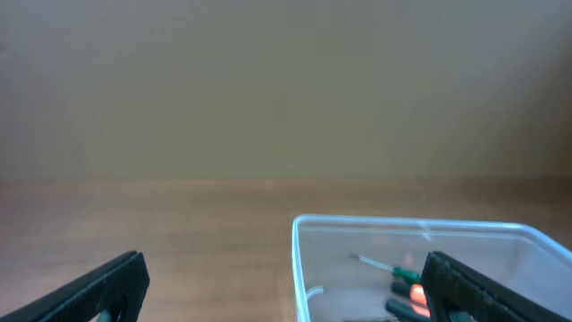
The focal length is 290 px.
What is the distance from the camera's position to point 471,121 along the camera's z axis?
72.1cm

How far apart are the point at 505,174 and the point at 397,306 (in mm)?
683

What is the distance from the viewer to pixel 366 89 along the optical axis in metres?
0.64

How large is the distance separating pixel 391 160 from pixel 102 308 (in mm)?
723

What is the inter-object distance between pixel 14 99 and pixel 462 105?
931 millimetres

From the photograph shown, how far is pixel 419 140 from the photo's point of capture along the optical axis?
0.72 metres

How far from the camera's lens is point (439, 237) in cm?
37.1

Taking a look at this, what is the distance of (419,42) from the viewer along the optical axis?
24.22 inches

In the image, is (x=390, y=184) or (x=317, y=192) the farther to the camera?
(x=390, y=184)

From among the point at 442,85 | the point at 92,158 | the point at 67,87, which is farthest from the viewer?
the point at 442,85

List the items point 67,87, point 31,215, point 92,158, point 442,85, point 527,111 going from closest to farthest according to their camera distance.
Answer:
1. point 31,215
2. point 67,87
3. point 92,158
4. point 442,85
5. point 527,111

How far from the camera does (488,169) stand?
797mm

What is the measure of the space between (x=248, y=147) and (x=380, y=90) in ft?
1.04

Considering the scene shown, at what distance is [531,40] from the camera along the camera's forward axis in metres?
0.65

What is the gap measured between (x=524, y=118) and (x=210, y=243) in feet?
2.71

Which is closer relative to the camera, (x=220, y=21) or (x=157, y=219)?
(x=157, y=219)

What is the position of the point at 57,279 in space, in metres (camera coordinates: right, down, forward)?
(-0.285, 0.147, 0.360)

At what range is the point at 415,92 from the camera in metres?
0.66

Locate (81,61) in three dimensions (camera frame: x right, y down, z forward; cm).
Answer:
(-36.5, -17.7, 51.8)

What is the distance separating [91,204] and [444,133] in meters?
0.78

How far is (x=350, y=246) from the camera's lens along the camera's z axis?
0.37m

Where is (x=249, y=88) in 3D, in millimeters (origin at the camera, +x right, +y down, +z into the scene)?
(-73, -146, 590)

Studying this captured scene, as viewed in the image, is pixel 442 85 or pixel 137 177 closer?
pixel 137 177
